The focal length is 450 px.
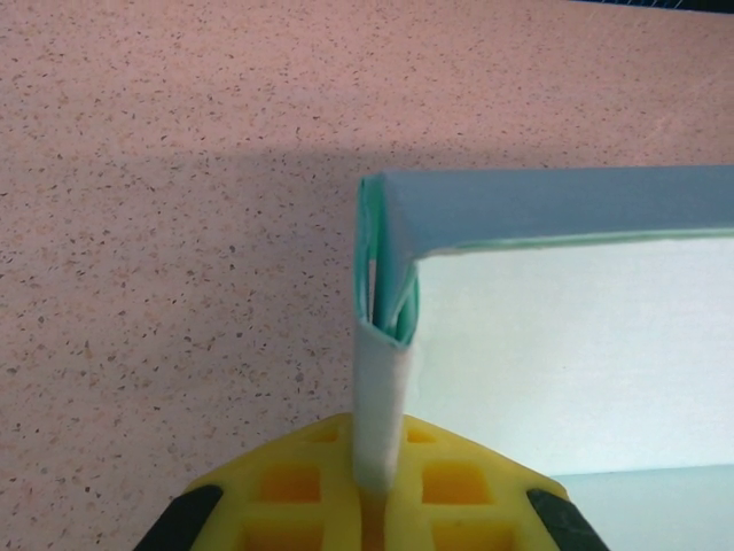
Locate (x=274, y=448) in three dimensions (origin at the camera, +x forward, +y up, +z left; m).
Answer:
(0.075, -0.029, 0.016)

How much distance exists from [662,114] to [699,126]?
0.039 metres

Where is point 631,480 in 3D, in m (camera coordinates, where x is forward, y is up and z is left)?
(0.145, -0.068, -0.087)

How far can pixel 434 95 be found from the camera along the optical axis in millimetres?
355

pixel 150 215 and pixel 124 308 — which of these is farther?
pixel 150 215

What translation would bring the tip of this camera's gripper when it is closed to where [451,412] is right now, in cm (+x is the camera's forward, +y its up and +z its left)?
(2.8, -0.3, -2.2)

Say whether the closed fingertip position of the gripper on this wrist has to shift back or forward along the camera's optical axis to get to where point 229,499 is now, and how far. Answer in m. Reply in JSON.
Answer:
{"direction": "back", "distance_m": 0.033}

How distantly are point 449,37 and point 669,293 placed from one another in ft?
1.190

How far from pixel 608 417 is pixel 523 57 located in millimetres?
373

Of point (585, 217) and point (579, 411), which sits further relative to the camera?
point (579, 411)

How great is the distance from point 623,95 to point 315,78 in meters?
0.290

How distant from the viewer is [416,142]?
0.327m

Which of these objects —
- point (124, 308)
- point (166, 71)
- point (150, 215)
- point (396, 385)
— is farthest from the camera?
point (166, 71)

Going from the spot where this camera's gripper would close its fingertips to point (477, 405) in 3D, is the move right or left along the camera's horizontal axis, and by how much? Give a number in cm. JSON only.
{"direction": "right", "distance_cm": 2.9}

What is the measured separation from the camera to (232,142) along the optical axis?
291 mm

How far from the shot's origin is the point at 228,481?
6.4 cm

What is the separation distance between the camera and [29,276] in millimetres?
226

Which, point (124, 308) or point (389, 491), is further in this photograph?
point (124, 308)

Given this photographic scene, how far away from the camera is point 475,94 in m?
0.367

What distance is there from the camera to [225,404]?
0.719ft

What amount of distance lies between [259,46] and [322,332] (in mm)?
232

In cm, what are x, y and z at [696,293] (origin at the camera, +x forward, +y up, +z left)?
(10.4, -0.4, -7.8)

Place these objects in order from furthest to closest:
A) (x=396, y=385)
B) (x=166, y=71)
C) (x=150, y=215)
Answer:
(x=166, y=71)
(x=150, y=215)
(x=396, y=385)

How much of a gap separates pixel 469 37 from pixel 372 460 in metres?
0.424

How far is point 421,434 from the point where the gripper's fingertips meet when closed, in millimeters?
17

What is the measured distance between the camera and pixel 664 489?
144mm

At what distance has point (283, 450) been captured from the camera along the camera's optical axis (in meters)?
0.074
